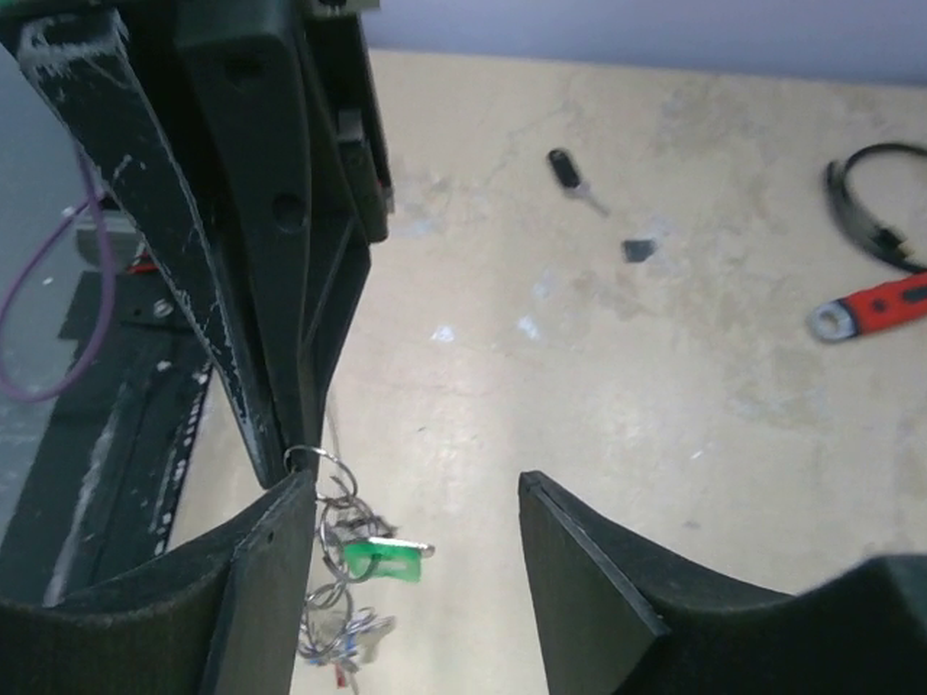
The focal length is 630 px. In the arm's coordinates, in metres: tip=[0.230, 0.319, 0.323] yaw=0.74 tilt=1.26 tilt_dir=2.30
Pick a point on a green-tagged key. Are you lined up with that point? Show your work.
Green-tagged key: at (374, 549)
Spot straight below the gripper: (407, 592)
Error right in the picture ≈ -0.011 m
Error up in the picture ≈ -0.014 m (as if seen from straight overhead; perspective puts the point's pixel above the landing spot)
Picture right, in the arm's axes = (cos(yaw), sin(yaw)) = (cos(0.74), sin(0.74)) = (0.738, 0.674)
Picture up, in the arm's axes = (-sin(yaw), cos(yaw)) = (-0.674, 0.738)
Move = error right × picture right + error up × picture up = -0.011 × (0.738, 0.674) + (-0.014) × (-0.674, 0.738) = (0.001, -0.018) m
Target = tip + move = (0.230, 0.319) + (0.001, -0.018) = (0.231, 0.301) m
Distance to move = √(0.001² + (-0.018)²) = 0.018 m
Lined up (within 0.02 m)? 0.018 < 0.02, so yes
